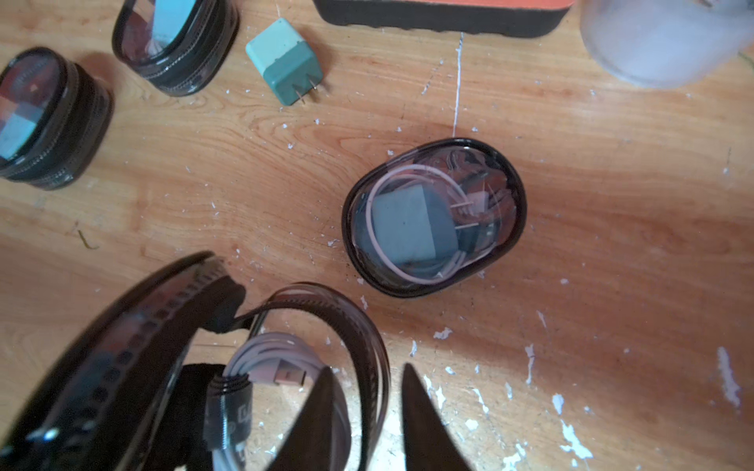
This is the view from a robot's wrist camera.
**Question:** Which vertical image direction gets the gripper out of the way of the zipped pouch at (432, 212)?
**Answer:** Down.

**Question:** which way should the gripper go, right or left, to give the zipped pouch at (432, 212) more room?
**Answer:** Left.

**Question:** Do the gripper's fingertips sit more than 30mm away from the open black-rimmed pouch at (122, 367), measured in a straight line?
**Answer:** Yes.

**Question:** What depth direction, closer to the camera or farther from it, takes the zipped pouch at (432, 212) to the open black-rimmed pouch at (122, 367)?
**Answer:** Closer.

